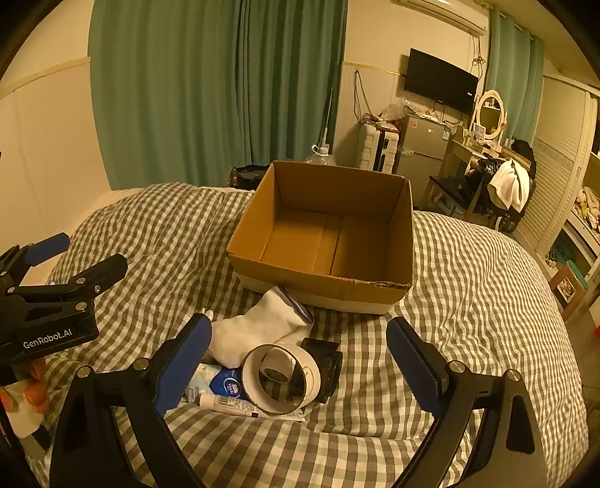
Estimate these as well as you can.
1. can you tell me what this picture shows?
a bedroom seen from above a bed with a checkered cover, with an empty cardboard box, a small pile of items in front of it and black gripper jaws at the edges.
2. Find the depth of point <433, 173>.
1.66 m.
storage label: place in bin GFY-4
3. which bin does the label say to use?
bin GFY-4
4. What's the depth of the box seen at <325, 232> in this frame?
0.40 m.
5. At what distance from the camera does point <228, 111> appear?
1.71 m.
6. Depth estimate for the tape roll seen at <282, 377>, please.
0.24 m.
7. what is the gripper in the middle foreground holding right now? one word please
nothing
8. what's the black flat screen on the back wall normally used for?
watching shows or videos
